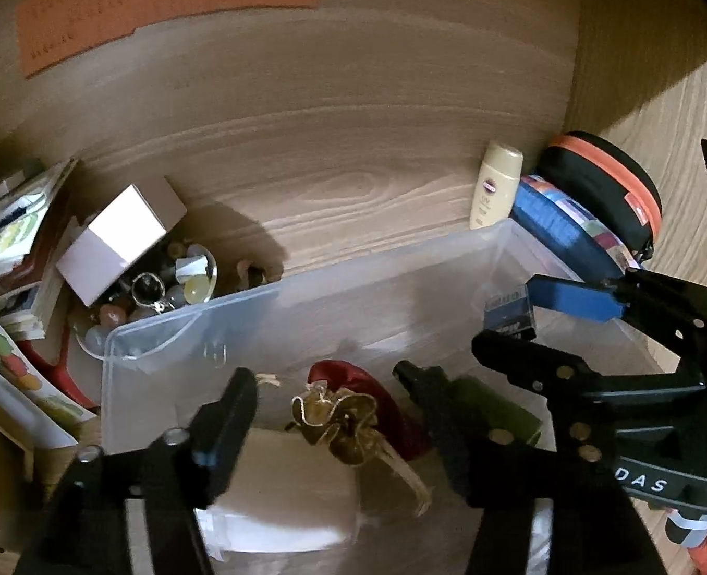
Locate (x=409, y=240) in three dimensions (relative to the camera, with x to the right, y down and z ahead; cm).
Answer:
(5.9, -4.9, 32.9)

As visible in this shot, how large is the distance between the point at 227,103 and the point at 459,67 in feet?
0.634

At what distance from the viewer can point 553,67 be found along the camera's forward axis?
0.797 feet

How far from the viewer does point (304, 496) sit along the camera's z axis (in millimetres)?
97

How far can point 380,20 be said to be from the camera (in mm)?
173

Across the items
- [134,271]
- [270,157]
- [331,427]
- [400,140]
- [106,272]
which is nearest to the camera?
[331,427]

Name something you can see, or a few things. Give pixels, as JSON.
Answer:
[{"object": "clear bin", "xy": [288, 299]}, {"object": "red pouch", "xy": [382, 398]}]

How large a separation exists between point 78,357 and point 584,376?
25.8cm

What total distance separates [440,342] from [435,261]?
2.54 inches

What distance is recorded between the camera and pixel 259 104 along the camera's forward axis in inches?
7.30

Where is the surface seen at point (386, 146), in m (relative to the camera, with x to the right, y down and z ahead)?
(0.028, -0.117, 0.248)

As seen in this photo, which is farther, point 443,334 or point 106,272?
point 443,334

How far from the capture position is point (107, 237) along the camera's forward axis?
13.0cm

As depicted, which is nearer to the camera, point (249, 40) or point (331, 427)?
point (331, 427)

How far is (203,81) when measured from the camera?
15.8 centimetres

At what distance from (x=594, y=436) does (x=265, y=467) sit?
0.112m

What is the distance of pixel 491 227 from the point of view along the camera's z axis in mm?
198

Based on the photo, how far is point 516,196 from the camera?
11.29 inches
